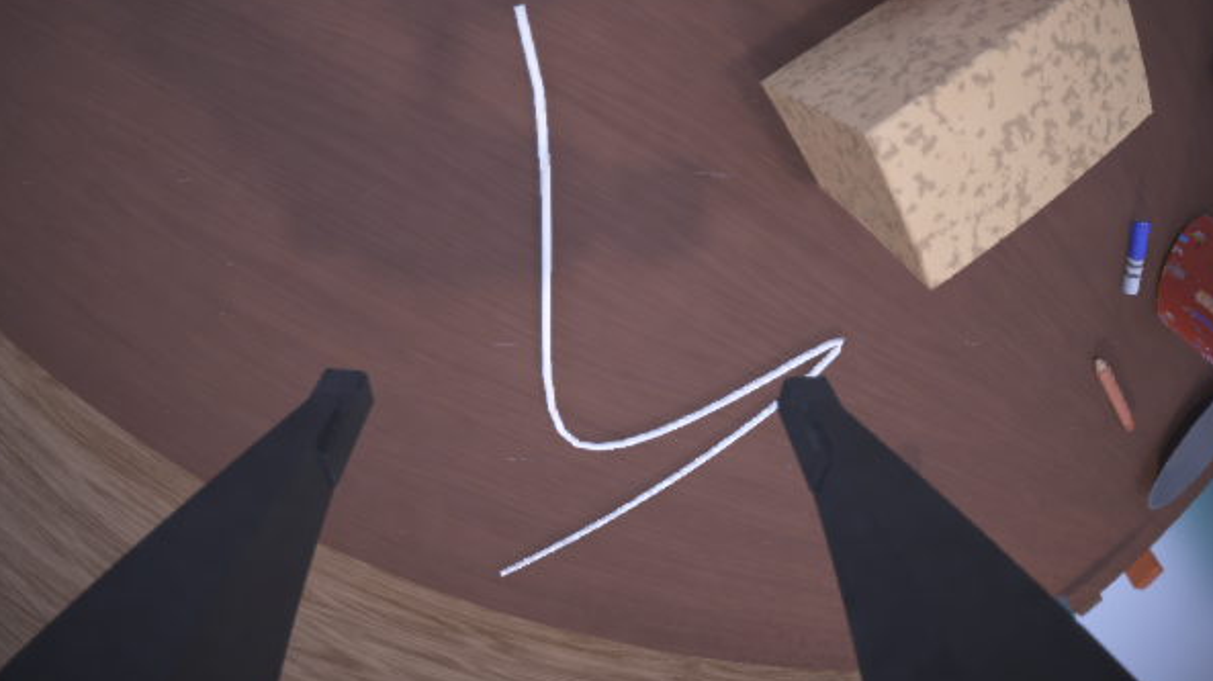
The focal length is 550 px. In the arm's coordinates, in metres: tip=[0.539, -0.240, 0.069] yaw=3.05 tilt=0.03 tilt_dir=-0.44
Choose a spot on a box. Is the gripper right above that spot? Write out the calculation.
Box: pixel (968, 101)
Where the gripper would land: (586, 216)
Offset right in the image ≈ 0.085 m
Offset up in the image ≈ 0.063 m
Image right, in the arm's axes = (cos(yaw), sin(yaw)) = (cos(3.05), sin(3.05)) = (-0.996, 0.091)
Image up, in the arm's axes = (-sin(yaw), cos(yaw)) = (-0.091, -0.996)
Move = offset right × image right + offset up × image up = 0.085 × (-0.996, 0.091) + 0.063 × (-0.091, -0.996) = (-0.090, -0.055) m
New position = tip + move = (0.539, -0.240) + (-0.090, -0.055) = (0.449, -0.295) m
Distance to move = √((-0.090)² + (-0.055)²) = 0.105 m
Lined up (within 0.02 m)? 0.105 ≥ 0.02, so no
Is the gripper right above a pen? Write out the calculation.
Pen: pixel (1113, 393)
Where the gripper would land: (586, 216)
Offset right in the image ≈ 0.340 m
Offset up in the image ≈ -0.094 m
Image right, in the arm's axes = (cos(yaw), sin(yaw)) = (cos(3.05), sin(3.05)) = (-0.996, 0.091)
Image up, in the arm's axes = (-sin(yaw), cos(yaw)) = (-0.091, -0.996)
Move = offset right × image right + offset up × image up = 0.340 × (-0.996, 0.091) + (-0.094) × (-0.091, -0.996) = (-0.330, 0.125) m
New position = tip + move = (0.539, -0.240) + (-0.330, 0.125) = (0.209, -0.115) m
Distance to move = √((-0.330)² + 0.125²) = 0.353 m
Lined up (within 0.02 m)? 0.353 ≥ 0.02, so no
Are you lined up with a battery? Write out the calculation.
Battery: pixel (1136, 254)
Where the gripper would land: (586, 216)
Offset right in the image ≈ 0.294 m
Offset up in the image ≈ 0.001 m
Image right, in the arm's axes = (cos(yaw), sin(yaw)) = (cos(3.05), sin(3.05)) = (-0.996, 0.091)
Image up, in the arm's axes = (-sin(yaw), cos(yaw)) = (-0.091, -0.996)
Move = offset right × image right + offset up × image up = 0.294 × (-0.996, 0.091) + 0.001 × (-0.091, -0.996) = (-0.293, 0.026) m
New position = tip + move = (0.539, -0.240) + (-0.293, 0.026) = (0.246, -0.214) m
Distance to move = √((-0.293)² + 0.026²) = 0.294 m
Lined up (within 0.02 m)? 0.294 ≥ 0.02, so no
